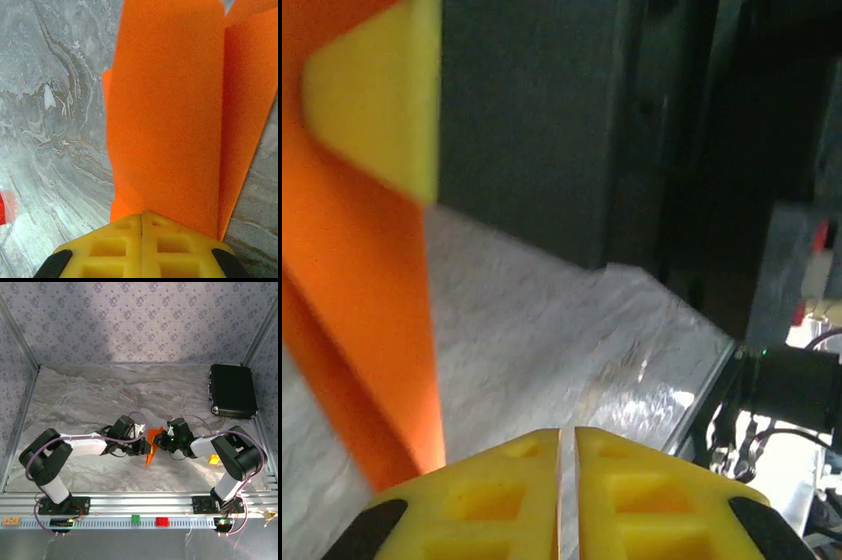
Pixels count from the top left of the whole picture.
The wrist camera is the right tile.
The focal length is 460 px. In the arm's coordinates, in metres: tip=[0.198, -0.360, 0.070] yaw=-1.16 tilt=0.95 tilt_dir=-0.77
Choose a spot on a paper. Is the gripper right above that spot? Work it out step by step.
Paper: at (331, 292)
Spot straight below the gripper: (409, 391)
Offset right in the picture ~ -0.020 m
Offset up in the picture ~ 0.031 m
Picture right, in the arm's axes = (cos(yaw), sin(yaw)) = (cos(-1.16), sin(-1.16)) = (0.399, -0.917)
Picture up, in the arm's axes = (-sin(yaw), cos(yaw)) = (0.917, 0.399)
Move = offset right * picture right + offset up * picture up = -0.020 * (0.399, -0.917) + 0.031 * (0.917, 0.399) = (0.020, 0.031) m
Goal = tip + move = (0.198, -0.360) + (0.020, 0.031) = (0.218, -0.329) m
Length of the move = sqrt(0.020**2 + 0.031**2) = 0.037 m
Lined up (within 0.02 m)? 0.037 >= 0.02, so no
